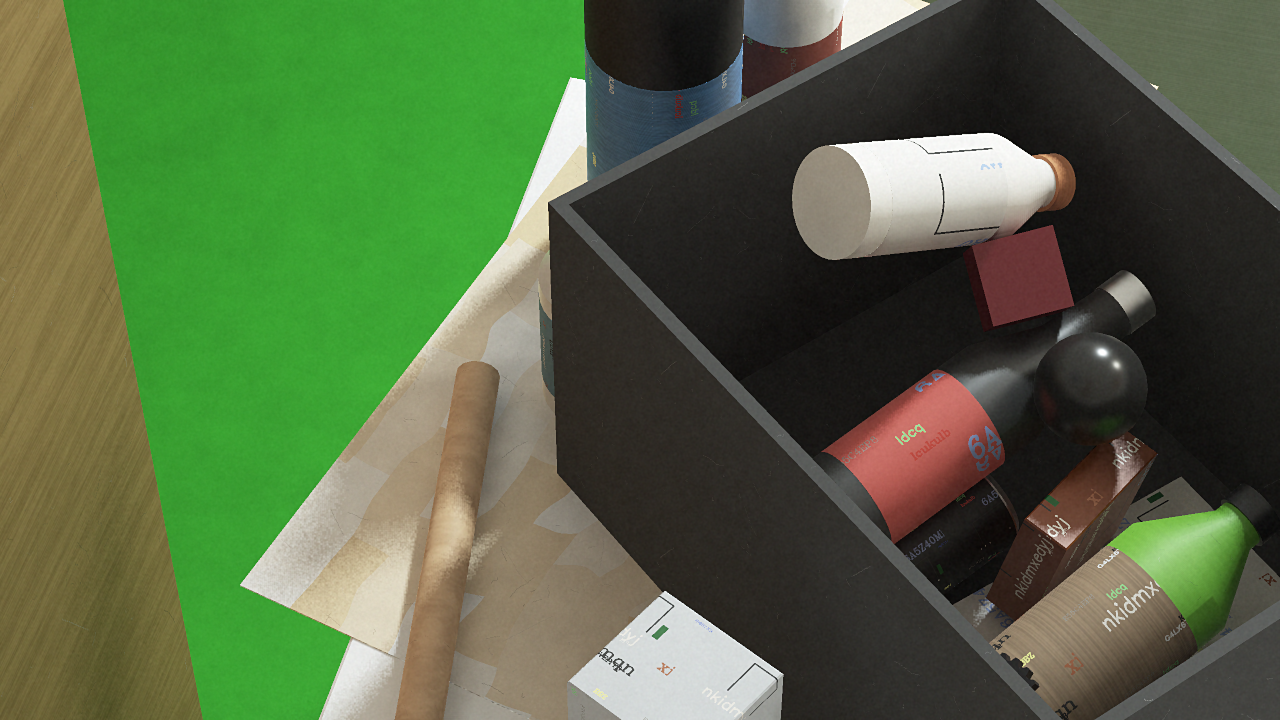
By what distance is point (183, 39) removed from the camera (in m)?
3.199

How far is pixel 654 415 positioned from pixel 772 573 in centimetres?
10.2

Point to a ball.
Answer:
(1090, 388)

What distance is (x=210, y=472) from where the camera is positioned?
9.304ft

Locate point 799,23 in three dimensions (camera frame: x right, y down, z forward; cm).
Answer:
(9.0, -19.0, 176.2)

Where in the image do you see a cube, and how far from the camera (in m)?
[1018,278], 1.589 m

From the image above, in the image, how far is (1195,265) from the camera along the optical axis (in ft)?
5.373

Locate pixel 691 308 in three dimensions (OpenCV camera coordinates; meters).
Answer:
(0.028, -0.028, 1.684)

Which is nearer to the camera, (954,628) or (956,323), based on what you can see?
(954,628)

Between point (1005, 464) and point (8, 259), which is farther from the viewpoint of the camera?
point (8, 259)

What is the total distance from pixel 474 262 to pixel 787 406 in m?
1.279

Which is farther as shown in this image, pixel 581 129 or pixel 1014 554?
pixel 581 129

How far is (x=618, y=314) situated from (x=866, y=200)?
13.5 centimetres

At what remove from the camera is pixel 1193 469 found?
172.1 centimetres

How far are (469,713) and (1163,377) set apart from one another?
0.426 metres

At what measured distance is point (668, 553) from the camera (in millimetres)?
1638

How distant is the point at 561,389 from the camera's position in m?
1.659

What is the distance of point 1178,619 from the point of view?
1522mm

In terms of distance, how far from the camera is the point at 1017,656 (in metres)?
1.520
